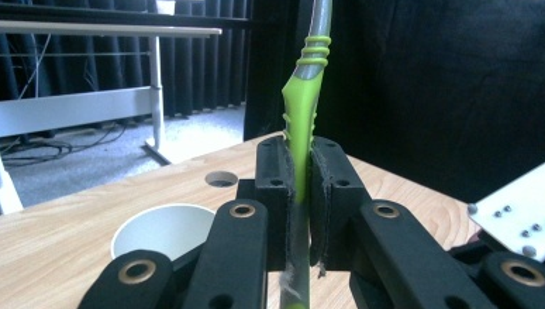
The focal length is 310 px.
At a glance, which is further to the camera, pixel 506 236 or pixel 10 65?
pixel 10 65

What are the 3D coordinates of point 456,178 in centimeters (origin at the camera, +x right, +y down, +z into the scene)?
(69.2, 9.0, 115.3)

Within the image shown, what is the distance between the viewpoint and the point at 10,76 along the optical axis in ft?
4.486

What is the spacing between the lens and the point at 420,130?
3.945ft

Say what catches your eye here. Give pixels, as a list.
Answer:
- green handle [300, 133]

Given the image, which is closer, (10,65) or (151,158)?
(10,65)

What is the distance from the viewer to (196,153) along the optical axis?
1.795 meters

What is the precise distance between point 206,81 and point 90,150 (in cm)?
96.6

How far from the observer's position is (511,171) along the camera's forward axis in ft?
3.394

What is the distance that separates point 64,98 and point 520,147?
72.55 inches

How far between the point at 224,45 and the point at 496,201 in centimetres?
233.1

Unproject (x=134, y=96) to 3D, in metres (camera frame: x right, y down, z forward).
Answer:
(-0.734, -0.307, 1.607)

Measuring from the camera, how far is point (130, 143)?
73.28 inches

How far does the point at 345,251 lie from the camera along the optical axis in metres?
0.079

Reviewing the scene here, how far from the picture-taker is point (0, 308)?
0.242 metres

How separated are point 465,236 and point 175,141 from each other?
1746 mm

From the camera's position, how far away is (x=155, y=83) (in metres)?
1.622

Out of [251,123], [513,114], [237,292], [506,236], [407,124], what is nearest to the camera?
[237,292]
